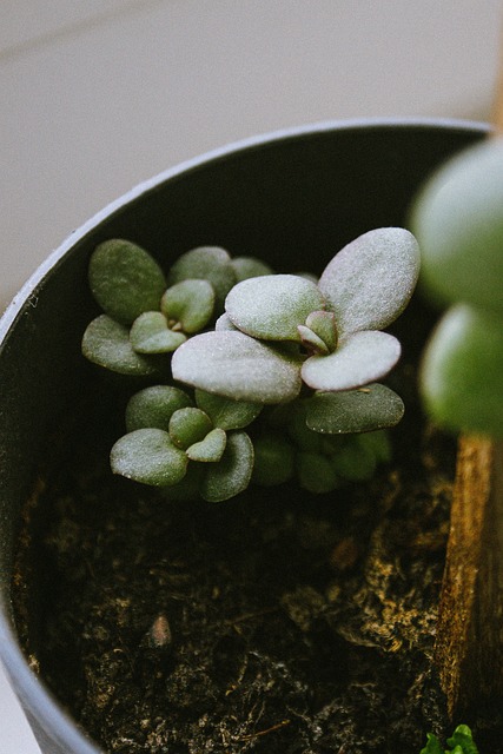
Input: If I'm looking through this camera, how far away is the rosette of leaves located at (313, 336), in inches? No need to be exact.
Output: 7
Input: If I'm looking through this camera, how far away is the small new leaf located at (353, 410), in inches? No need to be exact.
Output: 7
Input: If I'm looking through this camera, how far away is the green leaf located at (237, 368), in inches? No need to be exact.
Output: 7
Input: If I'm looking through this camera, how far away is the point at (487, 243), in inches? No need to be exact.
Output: 5
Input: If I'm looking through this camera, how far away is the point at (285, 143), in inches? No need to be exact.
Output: 9
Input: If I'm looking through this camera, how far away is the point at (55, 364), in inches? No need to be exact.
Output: 8
